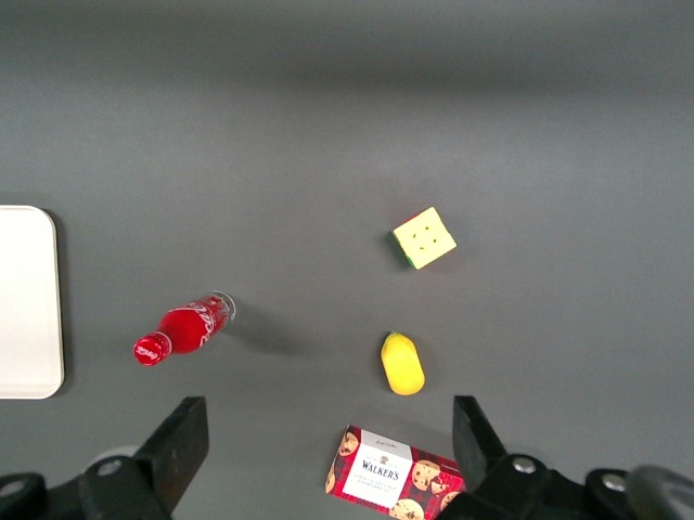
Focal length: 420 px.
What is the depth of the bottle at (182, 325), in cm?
46.6
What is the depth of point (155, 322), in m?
0.57
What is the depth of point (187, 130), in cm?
55.3
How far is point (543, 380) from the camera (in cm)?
57.8
